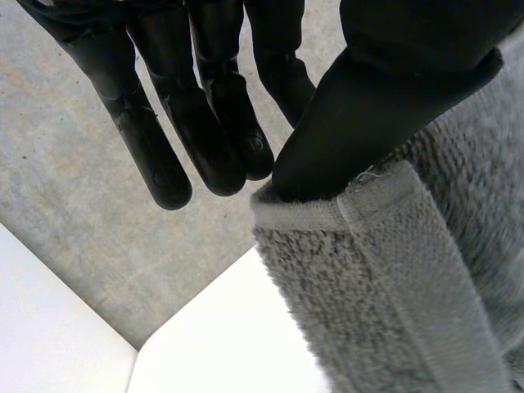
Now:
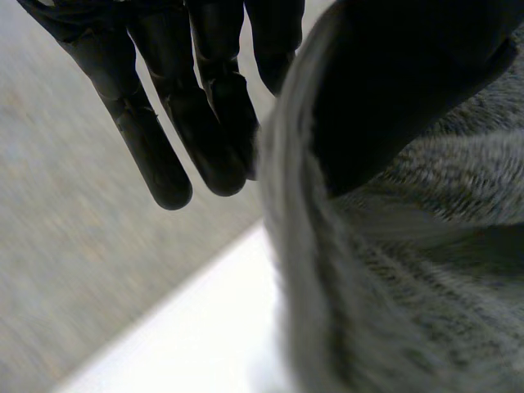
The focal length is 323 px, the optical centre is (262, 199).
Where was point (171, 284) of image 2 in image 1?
[235, 252]
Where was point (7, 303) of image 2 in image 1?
[125, 265]
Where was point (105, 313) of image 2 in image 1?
[189, 274]
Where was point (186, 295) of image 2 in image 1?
[247, 260]
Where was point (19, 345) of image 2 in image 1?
[134, 295]
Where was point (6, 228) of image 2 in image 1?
[121, 213]
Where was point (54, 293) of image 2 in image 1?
[154, 259]
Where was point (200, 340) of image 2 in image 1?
[262, 286]
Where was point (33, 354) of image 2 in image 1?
[143, 301]
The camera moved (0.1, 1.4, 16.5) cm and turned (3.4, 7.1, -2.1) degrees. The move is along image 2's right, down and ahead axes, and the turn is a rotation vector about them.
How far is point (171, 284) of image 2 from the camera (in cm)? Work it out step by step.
Same point in image 1: (235, 252)
Lens distortion: small
With the camera's turn undone = (235, 252) rotated by (-3.4, -7.1, 2.1) degrees = (191, 271)
Disparity in x = 191 - 171 = 20 px
Pixels from centre = 191 - 262 = -71 px
Depth = (focal length × move right - pixels from centre × move ahead) / disparity = (323 × 0.1 - (-71) × 16.5) / 20 = (32.3 - (-1171.5)) / 20 = 1203.8 / 20 = 60.2 cm
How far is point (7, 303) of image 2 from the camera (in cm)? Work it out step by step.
Same point in image 1: (125, 265)
Lens distortion: small
With the camera's turn undone = (125, 265) rotated by (-3.4, -7.1, 2.1) degrees = (70, 284)
Disparity in x = 70 - 7 = 63 px
Pixels from centre = 70 - 262 = -192 px
Depth = (focal length × move right - pixels from centre × move ahead) / disparity = (323 × 0.1 - (-192) × 16.5) / 63 = (32.3 - (-3168)) / 63 = 3200.3 / 63 = 50.8 cm
